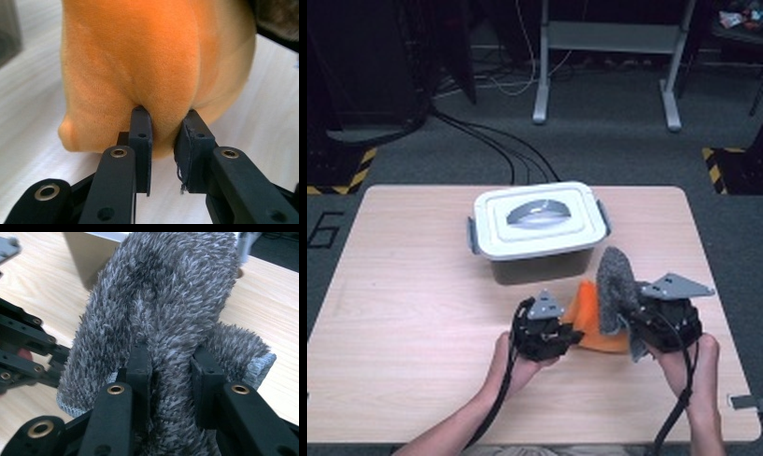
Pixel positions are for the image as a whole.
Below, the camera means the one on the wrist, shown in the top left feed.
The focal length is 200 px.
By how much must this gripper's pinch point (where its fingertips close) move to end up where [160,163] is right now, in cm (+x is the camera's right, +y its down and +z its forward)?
(0.1, 3.6, 5.1)

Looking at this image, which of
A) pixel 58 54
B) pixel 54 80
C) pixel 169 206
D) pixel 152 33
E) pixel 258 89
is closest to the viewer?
pixel 152 33

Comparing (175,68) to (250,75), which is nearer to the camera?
(175,68)

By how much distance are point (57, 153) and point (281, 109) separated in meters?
0.24

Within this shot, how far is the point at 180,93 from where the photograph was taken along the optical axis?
0.259 ft

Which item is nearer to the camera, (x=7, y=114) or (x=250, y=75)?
(x=7, y=114)

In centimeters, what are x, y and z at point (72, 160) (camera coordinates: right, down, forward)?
(-5.8, 3.6, 14.9)

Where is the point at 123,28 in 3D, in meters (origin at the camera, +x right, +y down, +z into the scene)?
(-0.009, -0.030, 0.071)

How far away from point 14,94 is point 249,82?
25.4 cm

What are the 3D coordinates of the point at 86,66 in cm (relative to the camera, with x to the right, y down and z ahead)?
(-2.6, -1.9, 8.1)

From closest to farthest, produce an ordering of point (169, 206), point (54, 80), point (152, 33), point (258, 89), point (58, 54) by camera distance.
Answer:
point (152, 33) → point (169, 206) → point (54, 80) → point (58, 54) → point (258, 89)

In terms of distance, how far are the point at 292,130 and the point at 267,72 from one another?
92mm

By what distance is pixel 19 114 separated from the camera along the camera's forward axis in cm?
16.1

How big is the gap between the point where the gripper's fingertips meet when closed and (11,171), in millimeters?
110

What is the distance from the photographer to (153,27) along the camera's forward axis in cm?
7.0

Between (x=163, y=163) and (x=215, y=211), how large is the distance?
0.10 metres

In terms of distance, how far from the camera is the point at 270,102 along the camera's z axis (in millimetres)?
237

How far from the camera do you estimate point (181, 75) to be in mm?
76

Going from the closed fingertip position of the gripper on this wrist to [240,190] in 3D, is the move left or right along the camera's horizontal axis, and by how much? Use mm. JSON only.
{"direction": "right", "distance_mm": 17}

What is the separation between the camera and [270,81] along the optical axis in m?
0.26

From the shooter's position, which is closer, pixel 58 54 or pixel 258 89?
pixel 58 54

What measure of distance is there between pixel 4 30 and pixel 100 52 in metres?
0.15

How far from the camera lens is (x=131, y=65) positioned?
0.08 m

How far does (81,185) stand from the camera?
61 millimetres

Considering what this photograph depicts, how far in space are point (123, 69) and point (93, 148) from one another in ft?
0.17

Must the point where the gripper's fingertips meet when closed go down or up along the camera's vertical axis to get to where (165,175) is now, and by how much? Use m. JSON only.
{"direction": "down", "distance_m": 0.043}

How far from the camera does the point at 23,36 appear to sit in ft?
0.70
